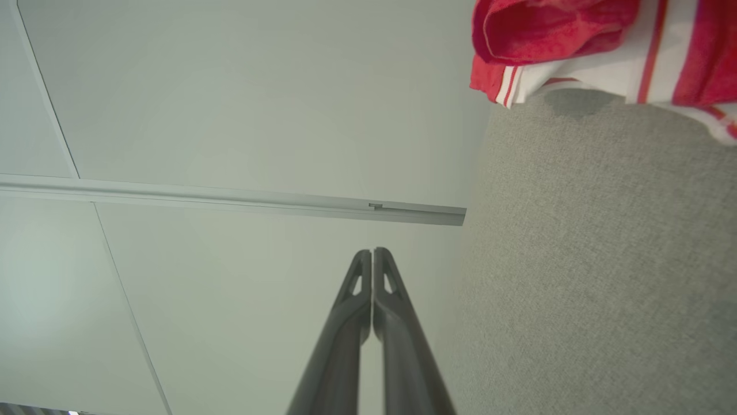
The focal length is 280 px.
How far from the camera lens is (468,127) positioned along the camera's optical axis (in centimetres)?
63.7

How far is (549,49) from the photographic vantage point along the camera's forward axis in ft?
0.462

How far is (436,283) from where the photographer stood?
0.835m

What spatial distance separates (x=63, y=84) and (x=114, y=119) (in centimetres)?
12.7

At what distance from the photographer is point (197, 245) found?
791 mm

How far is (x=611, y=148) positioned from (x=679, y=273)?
7.9cm

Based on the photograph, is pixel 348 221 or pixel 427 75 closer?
pixel 427 75

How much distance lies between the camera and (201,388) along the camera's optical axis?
1.058 meters

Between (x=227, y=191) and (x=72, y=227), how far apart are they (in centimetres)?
47.9

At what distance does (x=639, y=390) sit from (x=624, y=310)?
1.53 inches

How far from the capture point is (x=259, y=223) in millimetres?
760

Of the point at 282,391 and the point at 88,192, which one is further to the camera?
the point at 282,391

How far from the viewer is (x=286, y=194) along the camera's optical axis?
0.715 m

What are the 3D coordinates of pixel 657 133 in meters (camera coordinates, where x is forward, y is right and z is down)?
(0.136, 0.146, -0.048)

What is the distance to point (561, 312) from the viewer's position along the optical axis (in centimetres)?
19.1

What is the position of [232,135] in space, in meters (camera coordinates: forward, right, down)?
(0.655, -0.311, -0.217)

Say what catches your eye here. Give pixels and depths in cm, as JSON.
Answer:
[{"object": "garment", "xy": [553, 34], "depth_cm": 13.8}]

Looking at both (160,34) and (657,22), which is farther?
(160,34)
